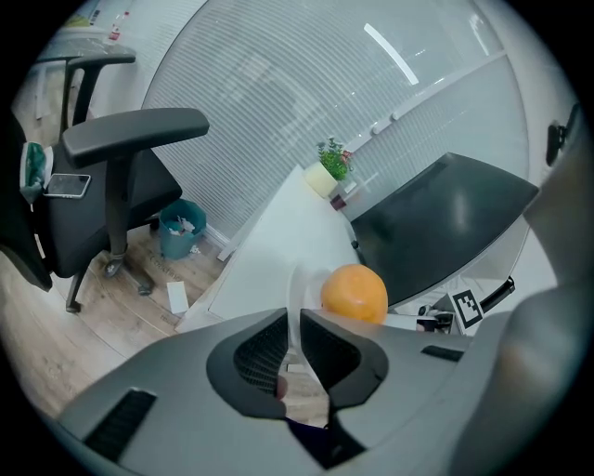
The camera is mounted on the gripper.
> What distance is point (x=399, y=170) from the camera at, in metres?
approximately 0.518 metres
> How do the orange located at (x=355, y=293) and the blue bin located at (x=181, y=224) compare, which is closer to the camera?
the orange
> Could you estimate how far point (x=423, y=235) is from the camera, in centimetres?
approximately 25.3 centimetres
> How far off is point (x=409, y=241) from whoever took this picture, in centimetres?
approximately 27.6 centimetres
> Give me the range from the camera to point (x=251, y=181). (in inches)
approximately 25.1 inches
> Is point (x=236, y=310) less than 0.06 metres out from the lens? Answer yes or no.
no
